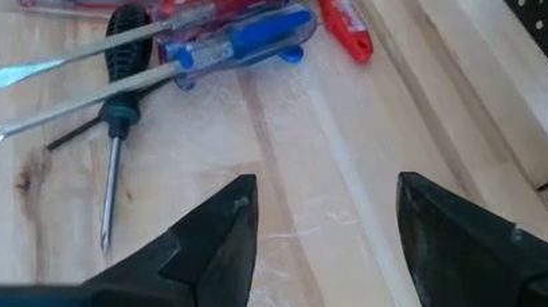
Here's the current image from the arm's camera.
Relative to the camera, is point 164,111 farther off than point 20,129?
Yes.
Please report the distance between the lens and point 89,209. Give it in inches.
9.0 inches.
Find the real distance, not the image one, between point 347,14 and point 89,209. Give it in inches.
8.7 inches.
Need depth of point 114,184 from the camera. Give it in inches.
9.3 inches.
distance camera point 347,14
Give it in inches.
12.6 inches.
